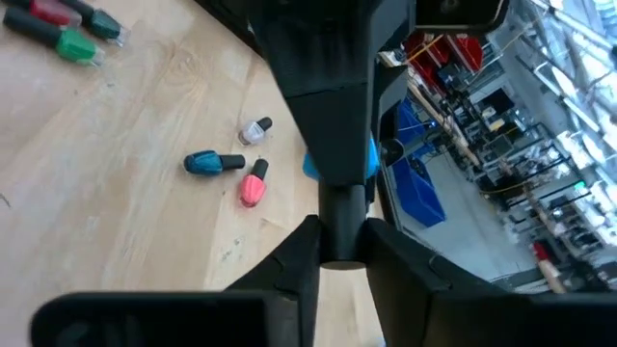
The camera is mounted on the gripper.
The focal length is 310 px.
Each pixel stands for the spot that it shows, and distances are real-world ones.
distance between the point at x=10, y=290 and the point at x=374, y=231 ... 189 millimeters
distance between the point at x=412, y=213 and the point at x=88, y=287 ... 3038 millimeters
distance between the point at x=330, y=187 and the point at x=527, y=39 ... 5844 millimeters
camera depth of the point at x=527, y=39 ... 4541 millimeters
